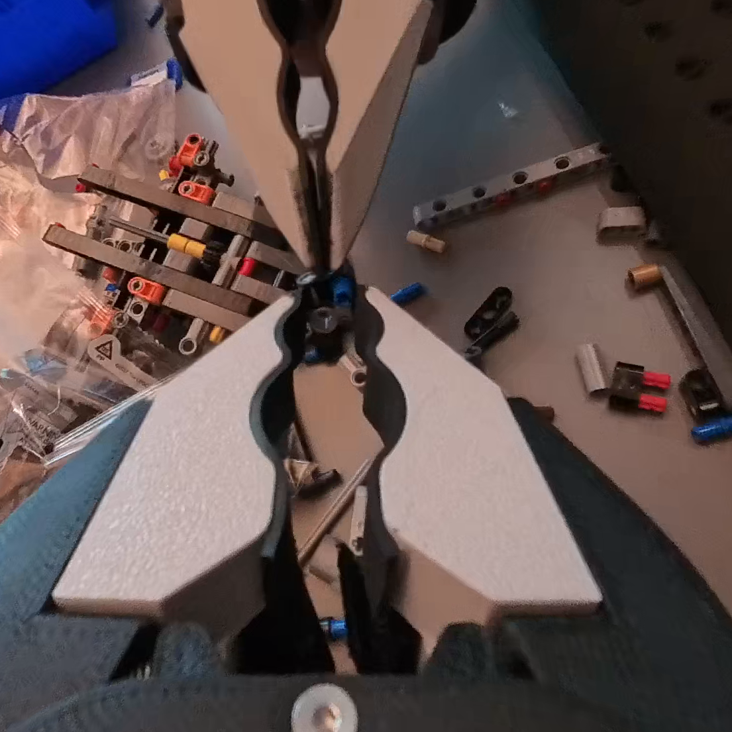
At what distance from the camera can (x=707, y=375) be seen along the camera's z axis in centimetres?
17.5

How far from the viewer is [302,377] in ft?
0.729

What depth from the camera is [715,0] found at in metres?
0.198

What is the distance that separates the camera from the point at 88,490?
75 millimetres

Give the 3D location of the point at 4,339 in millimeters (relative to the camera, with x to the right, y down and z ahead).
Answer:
(-149, -11, 209)

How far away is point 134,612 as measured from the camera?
62mm

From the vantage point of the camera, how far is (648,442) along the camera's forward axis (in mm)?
178

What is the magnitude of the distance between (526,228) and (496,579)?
174mm

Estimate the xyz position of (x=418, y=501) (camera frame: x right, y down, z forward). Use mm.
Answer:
(7, 19, 77)

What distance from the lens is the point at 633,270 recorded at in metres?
0.191

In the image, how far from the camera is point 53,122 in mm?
284

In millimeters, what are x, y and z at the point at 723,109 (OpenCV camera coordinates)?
(118, -86, 185)

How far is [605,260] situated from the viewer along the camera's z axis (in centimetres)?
20.1
